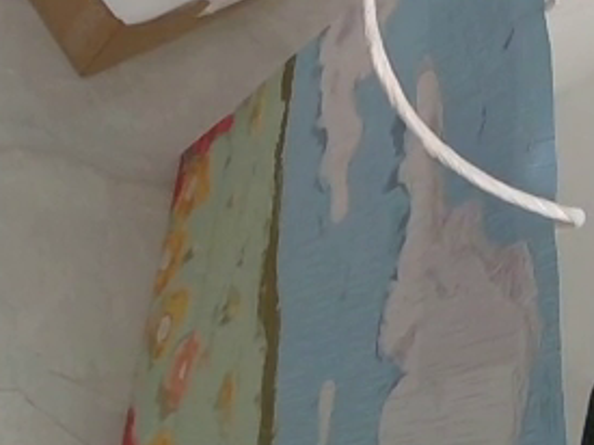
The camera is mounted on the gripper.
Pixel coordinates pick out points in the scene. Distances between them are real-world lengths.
The Euclidean distance from pixel (x=489, y=346) to pixel (x=545, y=348) measures 1.9 centimeters.
The Euclidean distance from pixel (x=411, y=223) to pixel (x=1, y=74) measures 26.6 centimeters.
The Euclidean distance from pixel (x=152, y=37) to pixel (x=469, y=193) measures 27.4 centimeters.
In this photo, of pixel (x=1, y=74) and pixel (x=411, y=223), the one closer to the camera is pixel (x=411, y=223).
Pixel (x=489, y=346) has a depth from the camera of 21.1 centimeters.
